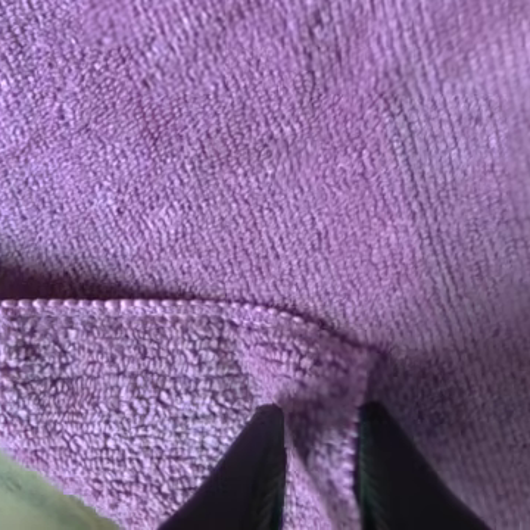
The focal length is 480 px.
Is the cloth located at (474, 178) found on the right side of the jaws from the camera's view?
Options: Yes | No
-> Yes
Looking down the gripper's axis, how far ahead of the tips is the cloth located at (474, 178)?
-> 1.6 cm
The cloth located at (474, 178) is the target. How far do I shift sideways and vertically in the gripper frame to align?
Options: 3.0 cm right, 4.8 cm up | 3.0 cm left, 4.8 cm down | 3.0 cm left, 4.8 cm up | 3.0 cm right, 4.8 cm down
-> 3.0 cm right, 4.8 cm up
